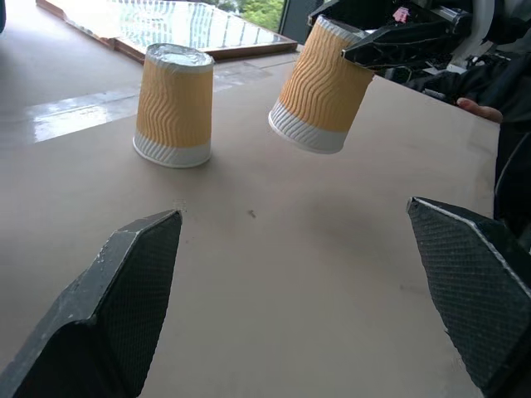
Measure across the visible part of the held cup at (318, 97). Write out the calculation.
Actual size ≈ 9.2 cm
Opposite edges: (298, 146), (350, 26)
Size in pixels = sqrt((350 - 298)^2 + (146 - 26)^2) = 131 px
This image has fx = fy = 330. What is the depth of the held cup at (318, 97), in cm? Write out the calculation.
Depth = focal length * actual size / size in pixels = 330 * 9.2 / 131 = 23.2 cm
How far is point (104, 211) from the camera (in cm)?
22.0
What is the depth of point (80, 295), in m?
0.06
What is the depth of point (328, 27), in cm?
22.3
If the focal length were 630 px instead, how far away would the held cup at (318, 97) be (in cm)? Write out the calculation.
Depth = focal length * actual size / size in pixels = 630 * 9.2 / 131 = 44.2 cm
